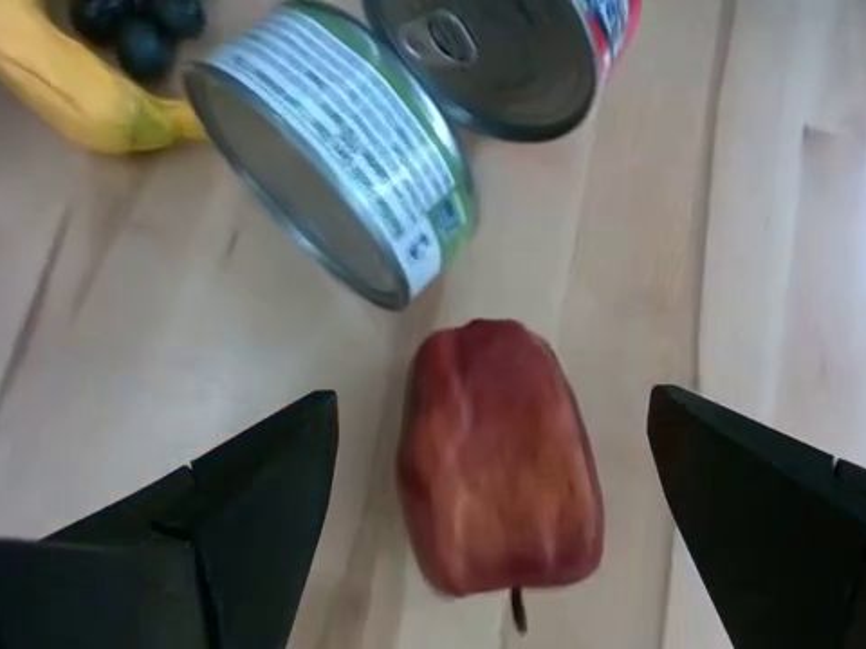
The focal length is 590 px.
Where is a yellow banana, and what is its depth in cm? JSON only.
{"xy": [119, 119], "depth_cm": 18.4}
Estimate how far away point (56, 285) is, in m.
0.195
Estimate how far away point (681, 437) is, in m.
0.095
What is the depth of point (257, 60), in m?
0.132
